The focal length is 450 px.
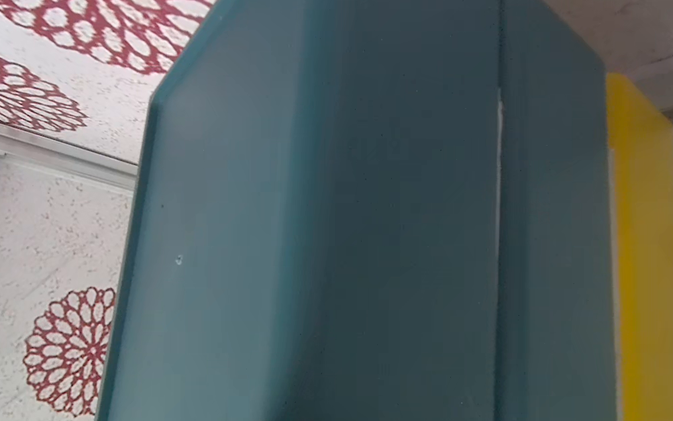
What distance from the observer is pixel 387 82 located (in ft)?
0.383

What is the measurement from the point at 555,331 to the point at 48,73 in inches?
18.15

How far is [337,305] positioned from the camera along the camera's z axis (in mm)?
93

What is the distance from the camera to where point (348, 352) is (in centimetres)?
9.2

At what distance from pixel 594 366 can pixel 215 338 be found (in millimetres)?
128

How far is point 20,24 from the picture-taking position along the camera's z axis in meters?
0.347

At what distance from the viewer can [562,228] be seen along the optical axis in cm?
15.7

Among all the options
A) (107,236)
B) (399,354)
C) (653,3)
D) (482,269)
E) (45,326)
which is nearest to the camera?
(399,354)

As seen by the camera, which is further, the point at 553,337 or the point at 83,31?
the point at 83,31

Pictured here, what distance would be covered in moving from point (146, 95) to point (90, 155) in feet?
0.787

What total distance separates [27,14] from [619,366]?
420 mm

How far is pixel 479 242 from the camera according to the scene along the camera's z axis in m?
0.129

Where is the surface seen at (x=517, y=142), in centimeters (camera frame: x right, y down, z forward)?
(5.7, -1.9, 15.0)

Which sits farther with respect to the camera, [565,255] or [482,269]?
[565,255]

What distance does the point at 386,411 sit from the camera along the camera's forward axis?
0.315 feet

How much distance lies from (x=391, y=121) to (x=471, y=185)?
1.28 inches

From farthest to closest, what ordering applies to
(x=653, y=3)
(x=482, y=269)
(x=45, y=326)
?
1. (x=45, y=326)
2. (x=653, y=3)
3. (x=482, y=269)

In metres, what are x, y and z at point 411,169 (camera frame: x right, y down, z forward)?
(0.019, -0.009, 0.116)

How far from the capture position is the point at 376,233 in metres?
0.104

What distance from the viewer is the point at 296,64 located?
0.363 feet

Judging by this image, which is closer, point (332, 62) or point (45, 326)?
point (332, 62)

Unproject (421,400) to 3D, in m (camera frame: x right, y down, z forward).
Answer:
(0.020, 0.042, 0.103)

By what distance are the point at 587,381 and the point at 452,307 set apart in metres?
0.070
